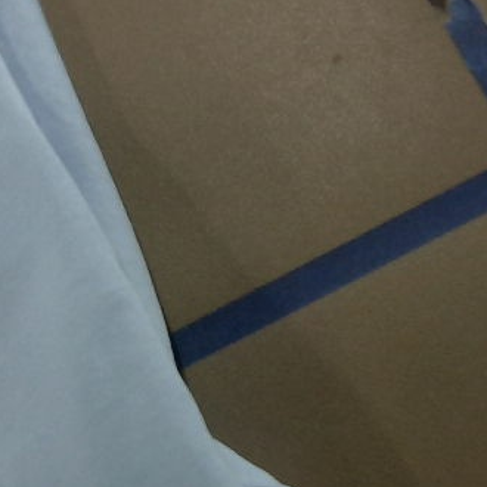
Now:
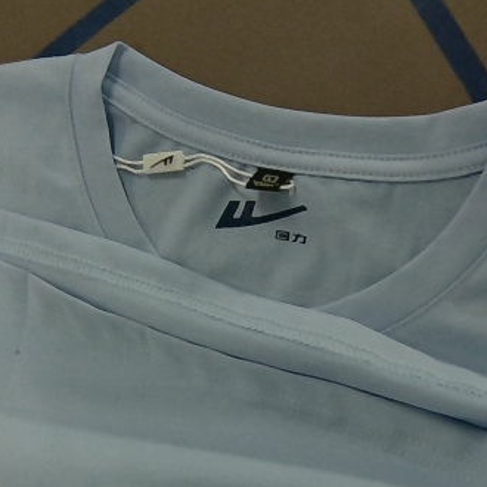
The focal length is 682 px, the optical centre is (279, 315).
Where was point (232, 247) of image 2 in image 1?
out of view
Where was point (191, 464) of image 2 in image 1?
out of view
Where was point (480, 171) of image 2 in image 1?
out of view
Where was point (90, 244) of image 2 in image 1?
out of view
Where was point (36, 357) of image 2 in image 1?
out of view
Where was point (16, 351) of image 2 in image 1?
out of view
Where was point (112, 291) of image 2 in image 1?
out of view
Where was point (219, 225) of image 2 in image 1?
out of view
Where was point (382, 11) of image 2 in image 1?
out of view
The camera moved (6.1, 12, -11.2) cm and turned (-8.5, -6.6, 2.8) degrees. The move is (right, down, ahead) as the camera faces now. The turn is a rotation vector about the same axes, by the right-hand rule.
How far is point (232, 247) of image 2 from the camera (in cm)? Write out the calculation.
In image 1: out of view, so can't triangulate
Estimated depth ~ 28.2 cm
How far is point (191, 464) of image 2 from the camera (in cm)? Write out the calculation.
In image 1: out of view, so can't triangulate
Estimated depth ~ 29.0 cm
